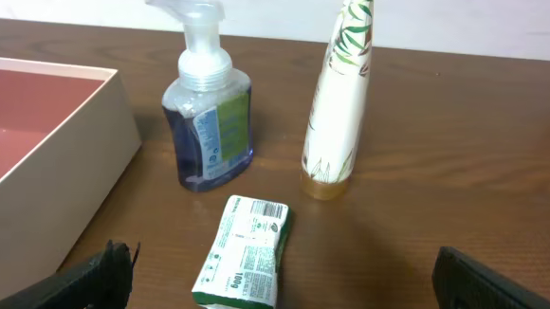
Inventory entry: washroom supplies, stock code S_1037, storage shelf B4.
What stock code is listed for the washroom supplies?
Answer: The stock code listed is S_1037.
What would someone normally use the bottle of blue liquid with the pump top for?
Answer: It is normally used to dispense liquid or foaming soap for washing hands.
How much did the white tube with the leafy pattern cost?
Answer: Can't tell from the photo.
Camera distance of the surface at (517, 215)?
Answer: 28.9 centimetres
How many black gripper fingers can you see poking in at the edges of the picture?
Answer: Two black gripper fingers are visible.
